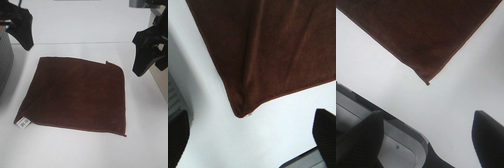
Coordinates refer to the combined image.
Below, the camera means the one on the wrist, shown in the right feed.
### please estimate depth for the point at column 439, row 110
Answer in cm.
Around 32.7cm.

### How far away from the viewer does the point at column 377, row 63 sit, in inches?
It's about 12.9in away.

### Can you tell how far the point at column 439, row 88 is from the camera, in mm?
315mm from the camera.

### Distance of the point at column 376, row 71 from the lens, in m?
Looks like 0.333m.

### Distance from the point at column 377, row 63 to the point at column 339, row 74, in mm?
The distance is about 84mm.

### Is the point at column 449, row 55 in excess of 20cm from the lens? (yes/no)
yes

